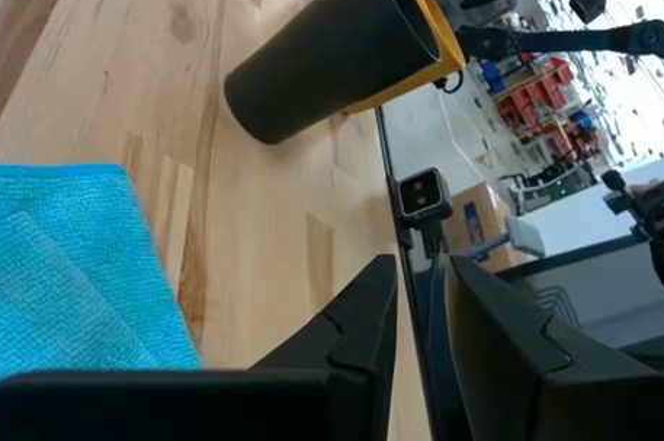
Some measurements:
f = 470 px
**Question:** Gripper-to-blue cloth @ x=44, y=295 alignment offset, please. (in inches)
**Answer:** left 4.9, then down 1.2

**Question:** What is the remaining forward travel for the fingers to reach the blue cloth @ x=44, y=295 in inches?
**Answer:** 1.5

